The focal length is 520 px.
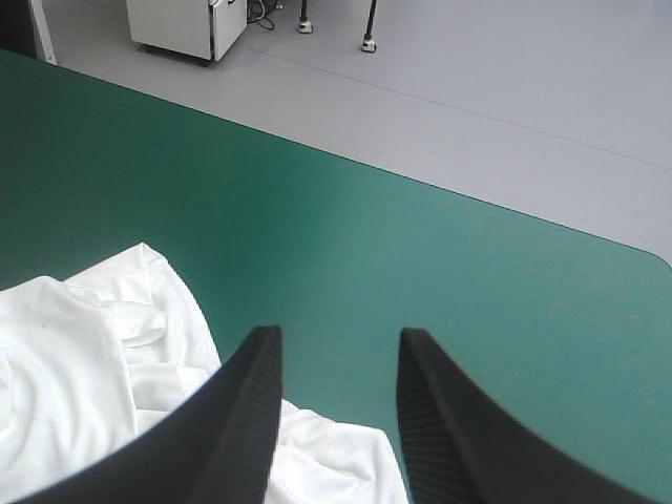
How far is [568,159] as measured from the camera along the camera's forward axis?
7.249 ft

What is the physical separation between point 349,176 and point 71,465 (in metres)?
0.47

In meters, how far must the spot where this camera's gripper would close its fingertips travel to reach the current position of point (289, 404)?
0.39

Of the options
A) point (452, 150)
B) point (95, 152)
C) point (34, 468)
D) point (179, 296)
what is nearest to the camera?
point (34, 468)

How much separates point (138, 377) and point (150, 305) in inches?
3.21

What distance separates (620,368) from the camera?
22.39 inches

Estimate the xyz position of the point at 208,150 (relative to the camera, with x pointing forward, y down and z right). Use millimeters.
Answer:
(733, -109, -179)

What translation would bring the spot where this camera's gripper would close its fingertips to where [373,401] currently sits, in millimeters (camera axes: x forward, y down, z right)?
(381, 136, 36)

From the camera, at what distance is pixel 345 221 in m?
0.67

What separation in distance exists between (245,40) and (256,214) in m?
2.17

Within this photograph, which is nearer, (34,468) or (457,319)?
(34,468)

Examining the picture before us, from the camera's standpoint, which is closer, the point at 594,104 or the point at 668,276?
the point at 668,276

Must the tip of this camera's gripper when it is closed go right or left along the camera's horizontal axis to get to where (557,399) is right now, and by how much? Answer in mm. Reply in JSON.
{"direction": "right", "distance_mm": 224}

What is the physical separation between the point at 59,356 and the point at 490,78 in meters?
2.54

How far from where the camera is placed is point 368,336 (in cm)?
55.3

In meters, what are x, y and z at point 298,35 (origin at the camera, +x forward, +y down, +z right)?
(2.718, -1.006, -0.189)

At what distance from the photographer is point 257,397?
0.09 m

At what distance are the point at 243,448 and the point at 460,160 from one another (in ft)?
6.98

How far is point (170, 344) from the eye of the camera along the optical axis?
0.51 meters

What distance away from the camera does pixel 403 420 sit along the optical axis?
11.1 centimetres

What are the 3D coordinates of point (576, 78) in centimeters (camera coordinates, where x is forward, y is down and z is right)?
(272.1, -77.9, 125.8)

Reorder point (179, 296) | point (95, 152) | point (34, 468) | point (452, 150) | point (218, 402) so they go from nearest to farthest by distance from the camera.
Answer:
point (218, 402) → point (34, 468) → point (179, 296) → point (95, 152) → point (452, 150)

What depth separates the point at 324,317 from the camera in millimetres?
563

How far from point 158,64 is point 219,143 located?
5.986 ft

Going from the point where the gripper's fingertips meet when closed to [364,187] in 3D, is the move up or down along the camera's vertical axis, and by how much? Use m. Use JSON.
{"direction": "up", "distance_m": 0.089}

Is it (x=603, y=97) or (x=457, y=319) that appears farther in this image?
(x=603, y=97)

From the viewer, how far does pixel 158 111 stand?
0.78 meters
